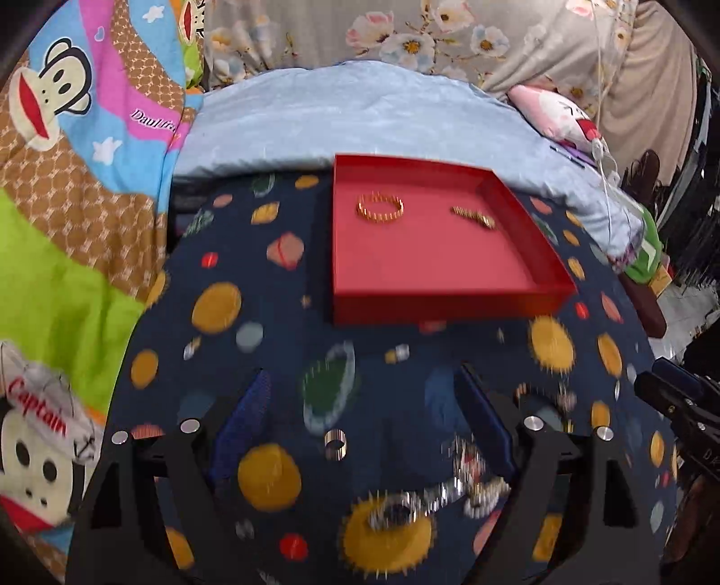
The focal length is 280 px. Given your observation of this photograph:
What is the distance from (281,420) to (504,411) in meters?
0.16

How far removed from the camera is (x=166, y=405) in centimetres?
17.3

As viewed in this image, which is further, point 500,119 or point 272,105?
point 500,119

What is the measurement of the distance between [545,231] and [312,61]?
103.9 cm

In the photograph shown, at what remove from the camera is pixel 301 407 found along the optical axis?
0.19 m

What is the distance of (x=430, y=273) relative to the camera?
0.28 metres

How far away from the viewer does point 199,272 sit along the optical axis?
26.2 cm

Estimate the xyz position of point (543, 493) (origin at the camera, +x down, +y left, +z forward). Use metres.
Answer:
(0.047, -0.043, 0.041)

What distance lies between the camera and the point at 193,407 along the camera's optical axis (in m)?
0.18

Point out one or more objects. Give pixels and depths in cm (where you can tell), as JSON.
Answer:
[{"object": "red tray", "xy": [450, 275], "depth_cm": 28.3}, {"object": "silver chain", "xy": [432, 495]}, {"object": "light blue blanket", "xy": [360, 113], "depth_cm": 50.9}, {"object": "cartoon monkey quilt", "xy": [68, 180]}, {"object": "gold watch", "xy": [473, 217], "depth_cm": 34.8}, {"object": "gold bracelet", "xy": [380, 208]}]

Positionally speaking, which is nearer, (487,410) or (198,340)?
(487,410)

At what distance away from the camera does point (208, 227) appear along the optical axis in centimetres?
31.0

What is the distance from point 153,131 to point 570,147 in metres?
1.26

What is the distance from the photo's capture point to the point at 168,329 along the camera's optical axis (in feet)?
0.71

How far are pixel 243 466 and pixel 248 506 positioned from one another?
0.103 feet

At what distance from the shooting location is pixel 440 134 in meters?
0.48

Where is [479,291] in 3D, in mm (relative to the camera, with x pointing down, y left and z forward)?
(-1, -94, 205)

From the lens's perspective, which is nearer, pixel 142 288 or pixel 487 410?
pixel 487 410
